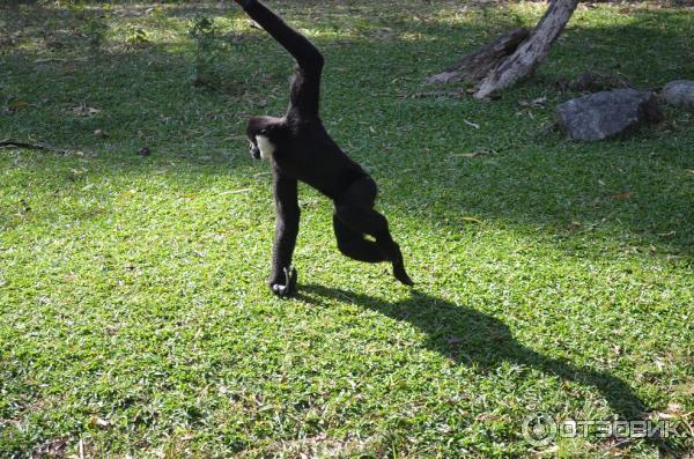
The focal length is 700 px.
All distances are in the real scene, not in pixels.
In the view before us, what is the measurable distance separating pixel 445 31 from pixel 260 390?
848cm

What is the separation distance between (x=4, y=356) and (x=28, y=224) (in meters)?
2.01

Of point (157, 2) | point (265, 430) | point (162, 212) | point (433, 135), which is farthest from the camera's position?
point (157, 2)

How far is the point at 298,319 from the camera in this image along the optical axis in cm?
436

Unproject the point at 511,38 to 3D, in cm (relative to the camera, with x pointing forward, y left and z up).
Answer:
(859, -202, 234)

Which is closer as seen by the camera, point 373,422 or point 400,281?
point 373,422

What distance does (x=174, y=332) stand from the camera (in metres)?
4.21

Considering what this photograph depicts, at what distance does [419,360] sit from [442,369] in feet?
0.49

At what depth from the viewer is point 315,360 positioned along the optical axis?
13.0 ft

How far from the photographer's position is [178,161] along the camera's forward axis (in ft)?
23.0

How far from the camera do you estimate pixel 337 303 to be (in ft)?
14.9

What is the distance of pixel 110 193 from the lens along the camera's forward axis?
6277 mm

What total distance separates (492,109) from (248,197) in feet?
10.7

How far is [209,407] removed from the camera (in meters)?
3.61

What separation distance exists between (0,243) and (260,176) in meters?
2.29

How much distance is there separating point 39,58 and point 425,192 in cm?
674

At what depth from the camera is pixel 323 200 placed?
243 inches

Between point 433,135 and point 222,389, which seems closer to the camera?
point 222,389

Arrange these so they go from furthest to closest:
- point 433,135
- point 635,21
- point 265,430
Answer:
1. point 635,21
2. point 433,135
3. point 265,430

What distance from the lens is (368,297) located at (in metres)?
4.63

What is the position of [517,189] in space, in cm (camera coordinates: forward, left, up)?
(610, -148, 35)

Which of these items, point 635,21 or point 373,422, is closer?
point 373,422

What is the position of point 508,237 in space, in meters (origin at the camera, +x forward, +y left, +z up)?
(5.32, -1.22, -0.06)
